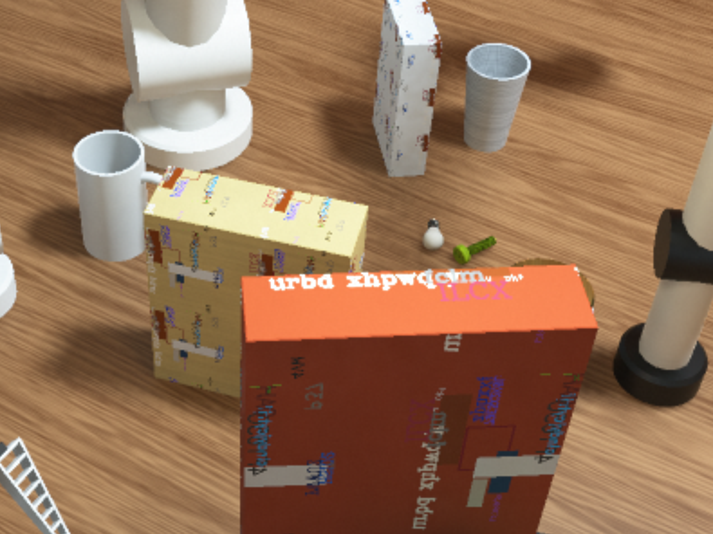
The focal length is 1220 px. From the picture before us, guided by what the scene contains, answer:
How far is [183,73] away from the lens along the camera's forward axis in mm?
1204

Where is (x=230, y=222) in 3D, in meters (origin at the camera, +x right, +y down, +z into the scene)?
(-0.098, -0.034, 0.937)

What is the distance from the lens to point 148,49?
3.880 ft

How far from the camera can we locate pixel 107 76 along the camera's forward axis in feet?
4.572

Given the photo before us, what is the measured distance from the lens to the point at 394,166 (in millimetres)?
1287

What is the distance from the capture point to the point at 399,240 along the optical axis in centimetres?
122.9

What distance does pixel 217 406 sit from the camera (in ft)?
3.490

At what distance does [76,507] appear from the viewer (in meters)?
0.979

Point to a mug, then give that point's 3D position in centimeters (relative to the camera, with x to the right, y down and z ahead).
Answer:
[112,193], at (-22.7, -6.8, 111.8)

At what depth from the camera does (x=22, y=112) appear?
4.385ft

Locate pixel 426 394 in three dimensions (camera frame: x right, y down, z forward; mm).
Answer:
(43, 79, 764)

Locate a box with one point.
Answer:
(224, 248)
